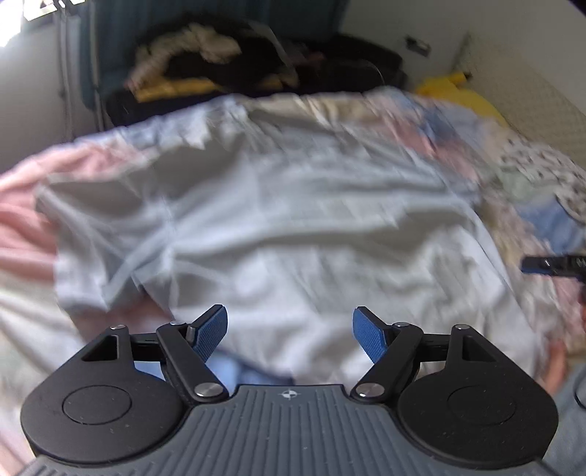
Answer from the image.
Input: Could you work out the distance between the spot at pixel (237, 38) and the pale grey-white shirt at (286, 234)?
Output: 118.0 centimetres.
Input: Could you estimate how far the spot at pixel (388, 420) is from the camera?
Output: 4.8 centimetres.
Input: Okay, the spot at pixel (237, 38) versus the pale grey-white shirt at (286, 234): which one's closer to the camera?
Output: The pale grey-white shirt at (286, 234).
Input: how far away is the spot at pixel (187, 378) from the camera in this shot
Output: 6.4 centimetres.
